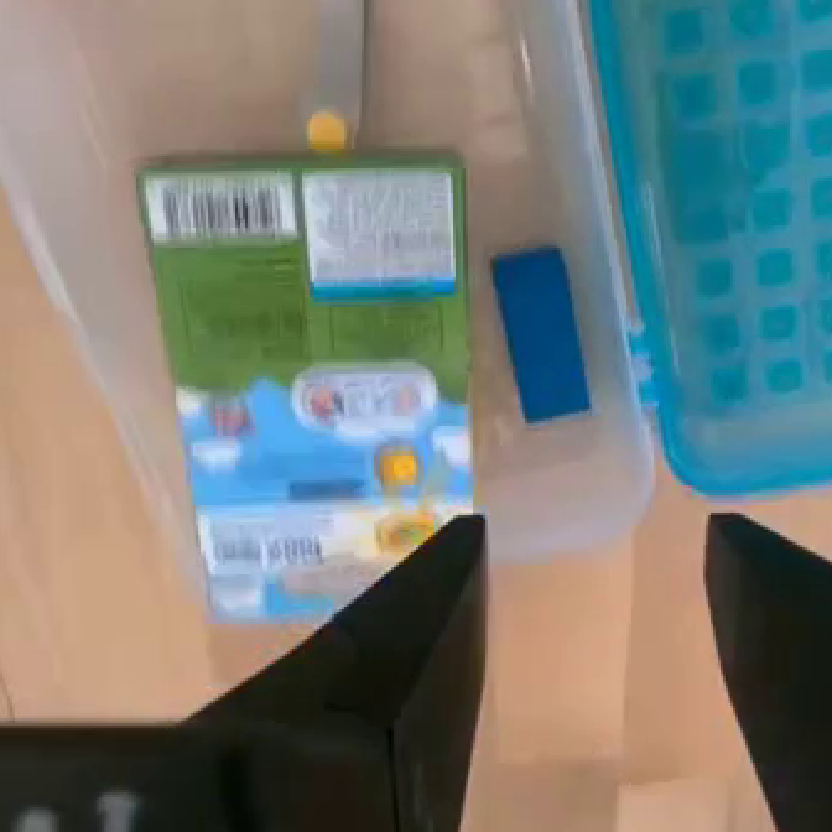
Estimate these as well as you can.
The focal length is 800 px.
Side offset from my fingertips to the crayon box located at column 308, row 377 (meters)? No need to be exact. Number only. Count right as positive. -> -0.06
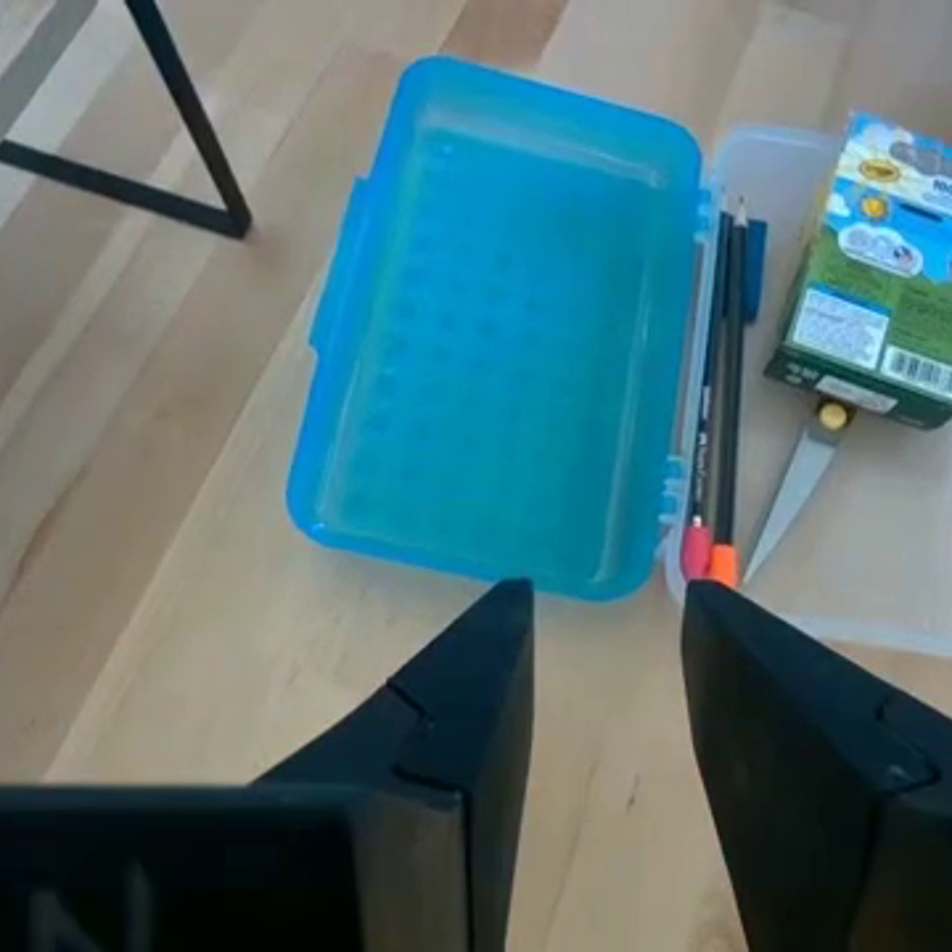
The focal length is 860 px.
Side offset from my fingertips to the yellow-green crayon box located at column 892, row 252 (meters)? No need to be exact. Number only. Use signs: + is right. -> +0.14
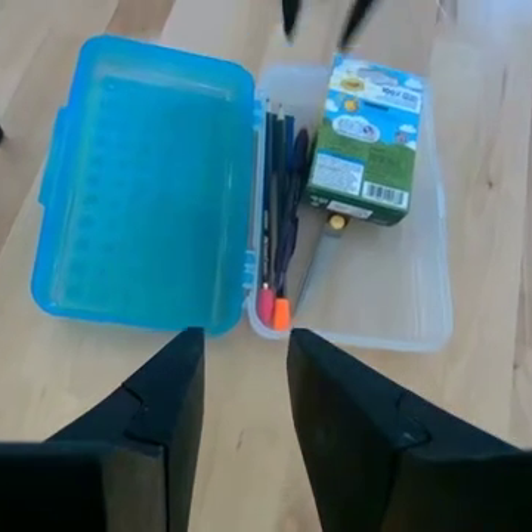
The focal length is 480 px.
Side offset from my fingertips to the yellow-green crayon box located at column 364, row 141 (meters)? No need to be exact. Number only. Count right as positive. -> +0.10
